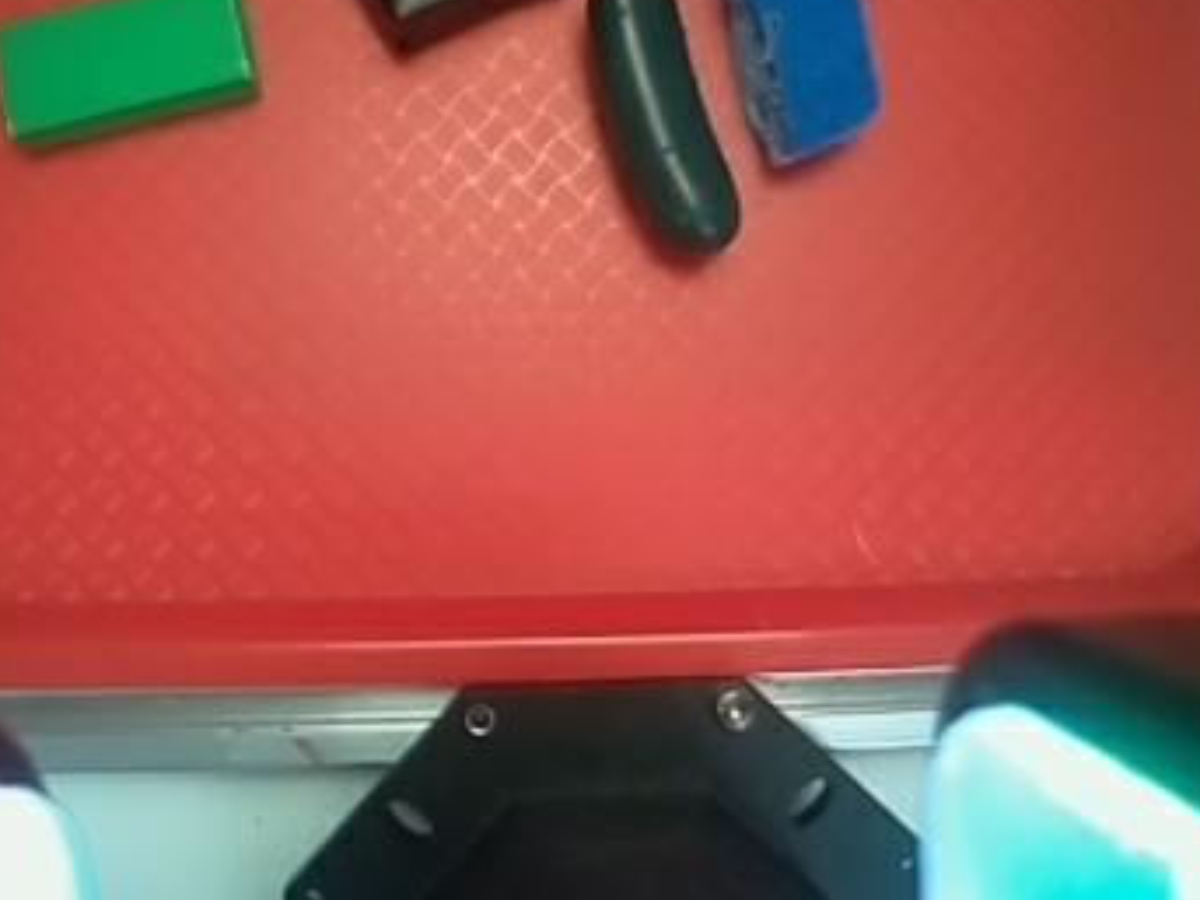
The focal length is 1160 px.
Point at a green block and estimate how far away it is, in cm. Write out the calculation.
Pixel: (127, 54)
Edges: (3, 89), (248, 30)
Size in pixels = √((248 - 3)² + (89 - 30)²) = 252 px
Actual size ≈ 6.2 cm
Depth = focal length × actual size / size in pixels = 1160 × 6.2 / 252 = 28.5 cm
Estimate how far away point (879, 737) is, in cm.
28.3
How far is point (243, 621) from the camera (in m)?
0.274
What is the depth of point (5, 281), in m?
0.284
